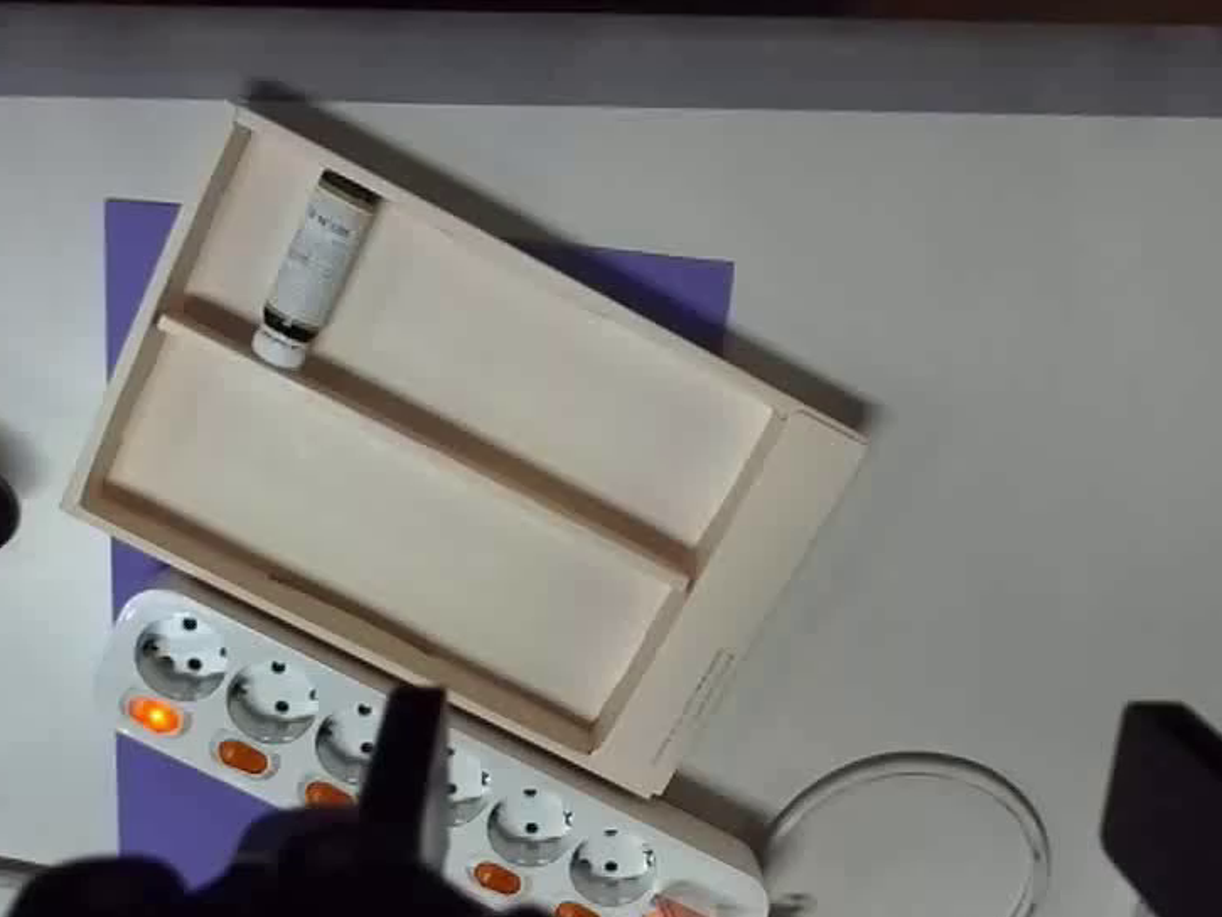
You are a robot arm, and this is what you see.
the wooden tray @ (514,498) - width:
183 mm
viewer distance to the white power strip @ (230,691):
534 mm
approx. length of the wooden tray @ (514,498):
284 mm
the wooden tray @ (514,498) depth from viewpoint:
521 mm
